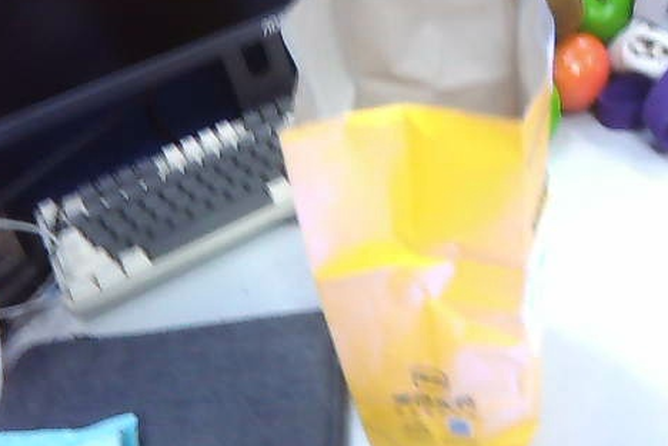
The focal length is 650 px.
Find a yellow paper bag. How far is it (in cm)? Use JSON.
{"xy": [414, 147], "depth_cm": 24.7}
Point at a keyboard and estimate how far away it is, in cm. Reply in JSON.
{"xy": [134, 226], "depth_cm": 60.2}
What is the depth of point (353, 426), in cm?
46.6
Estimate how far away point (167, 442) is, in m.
0.456
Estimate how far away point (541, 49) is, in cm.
28.0
